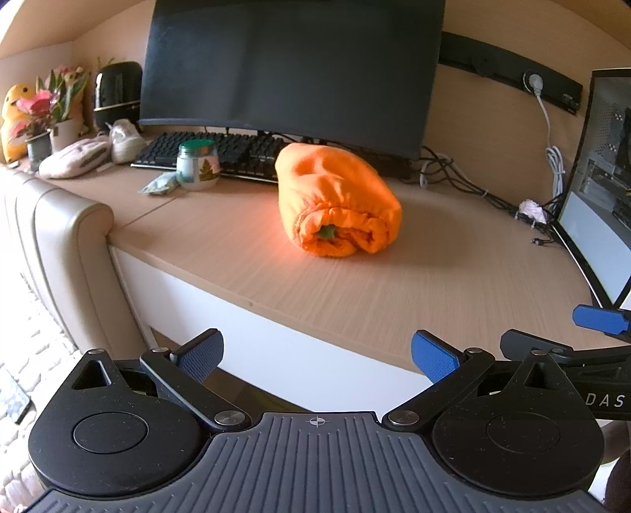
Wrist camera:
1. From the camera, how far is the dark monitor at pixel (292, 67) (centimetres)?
47.1 centimetres
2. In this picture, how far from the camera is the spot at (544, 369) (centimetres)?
7.1 centimetres
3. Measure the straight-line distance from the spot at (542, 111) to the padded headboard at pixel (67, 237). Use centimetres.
92.6 centimetres
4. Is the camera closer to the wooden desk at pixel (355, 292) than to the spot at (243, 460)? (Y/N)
N
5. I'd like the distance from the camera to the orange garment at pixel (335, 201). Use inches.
13.1 inches
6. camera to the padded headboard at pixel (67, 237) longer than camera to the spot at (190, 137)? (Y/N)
N
